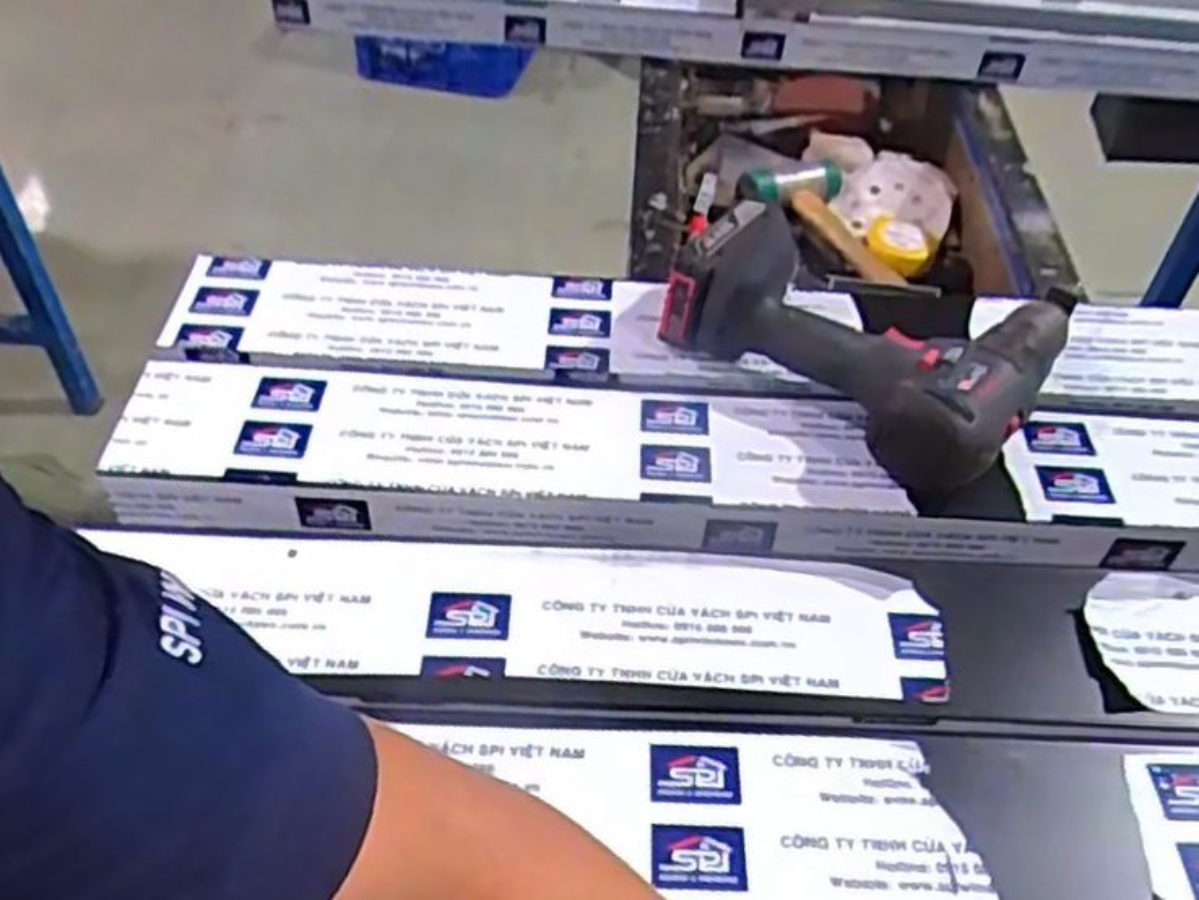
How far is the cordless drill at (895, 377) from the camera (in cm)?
68.8
